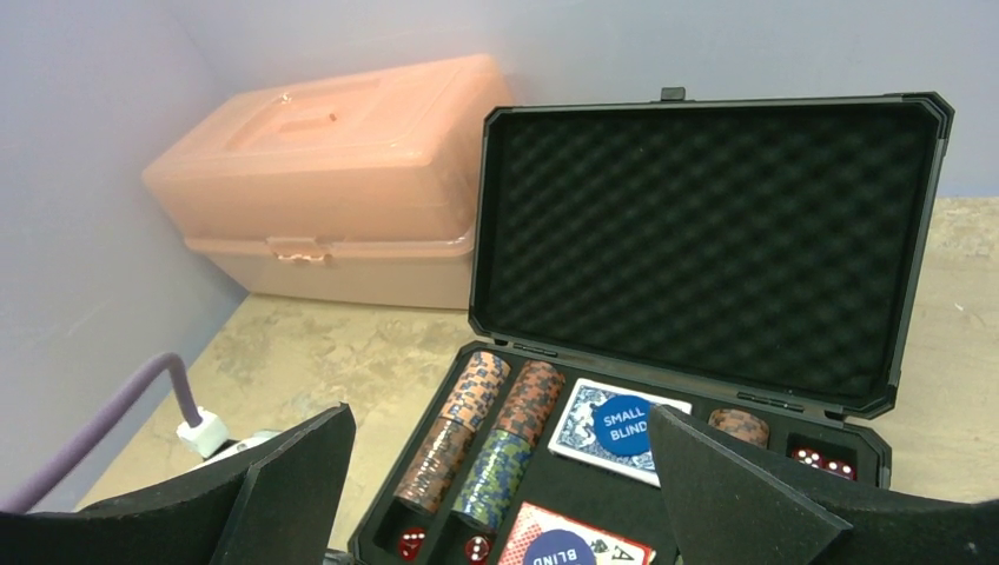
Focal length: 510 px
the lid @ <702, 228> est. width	20.5 cm
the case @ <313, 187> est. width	26.7 cm
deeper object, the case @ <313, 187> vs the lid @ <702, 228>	the case
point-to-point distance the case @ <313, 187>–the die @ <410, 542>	33.4 cm
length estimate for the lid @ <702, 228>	33.1 cm
